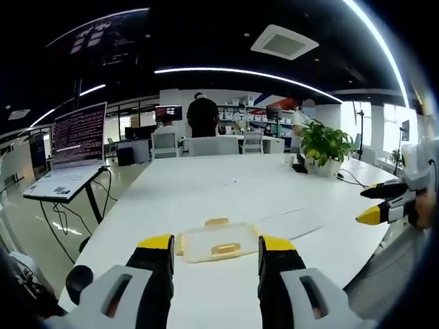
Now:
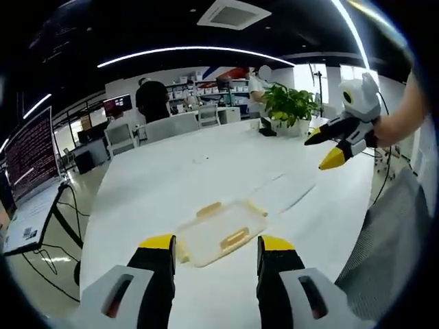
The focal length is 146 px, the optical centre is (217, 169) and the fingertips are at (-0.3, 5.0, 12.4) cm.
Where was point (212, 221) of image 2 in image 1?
[215, 232]
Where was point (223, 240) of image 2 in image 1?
[215, 246]
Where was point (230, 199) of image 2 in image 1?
[238, 221]
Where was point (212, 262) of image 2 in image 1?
[201, 261]
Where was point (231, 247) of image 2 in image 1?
[221, 255]
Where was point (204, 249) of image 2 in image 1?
[199, 250]
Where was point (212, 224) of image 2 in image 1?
[214, 234]
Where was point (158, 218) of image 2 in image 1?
[172, 219]
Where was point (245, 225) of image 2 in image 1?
[239, 242]
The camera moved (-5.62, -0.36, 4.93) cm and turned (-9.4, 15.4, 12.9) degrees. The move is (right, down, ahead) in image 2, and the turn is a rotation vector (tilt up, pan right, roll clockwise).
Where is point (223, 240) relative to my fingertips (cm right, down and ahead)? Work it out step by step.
In image 1: (215, 246)
Lens distortion: small
Corrected for the turn = (215, 246) rotated by (9.4, -15.4, -12.9) degrees = (191, 222)
Shift in x = 191 - 223 = -32 px
Pixels from centre = 191 - 217 = -26 px
Depth = (focal length * move right - pixels from centre * move ahead) / shift = (146 * (-5.62) - (-26) * 4.93) / (-32) = (-820.52 - (-128.18)) / (-32) = -692.34 / (-32) = 21.6 cm
Right of the camera ~ 1.1 cm
Down from the camera ~ 11.4 cm
Offset = (right, down, depth) - fingertips = (1.1, 11.4, 21.6) - (-0.3, 5.0, 12.4) = (1.4, 6.4, 9.2) cm
Between the fingers? no
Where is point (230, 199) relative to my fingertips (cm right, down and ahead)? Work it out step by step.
In image 1: (238, 221)
Lens distortion: too large to triangulate
Depth by eye ~ 36.4 cm
Right of the camera ~ 3.3 cm
Down from the camera ~ 7.7 cm
Offset = (right, down, depth) - fingertips = (3.3, 7.7, 36.4) - (-0.3, 5.0, 12.4) = (3.6, 2.7, 24.0) cm
Between the fingers? no
